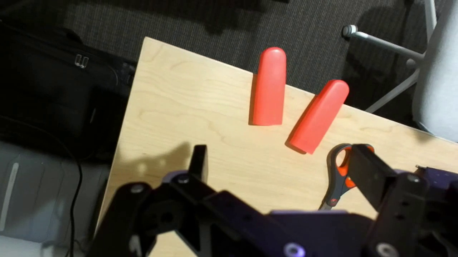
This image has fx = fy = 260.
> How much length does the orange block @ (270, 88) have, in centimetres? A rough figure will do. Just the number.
11
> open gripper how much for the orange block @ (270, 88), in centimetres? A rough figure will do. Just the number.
5
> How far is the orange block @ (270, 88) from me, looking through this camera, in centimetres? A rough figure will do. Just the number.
36
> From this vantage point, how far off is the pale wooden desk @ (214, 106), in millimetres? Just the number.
369
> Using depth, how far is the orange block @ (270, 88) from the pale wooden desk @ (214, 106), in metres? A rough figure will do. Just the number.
0.08
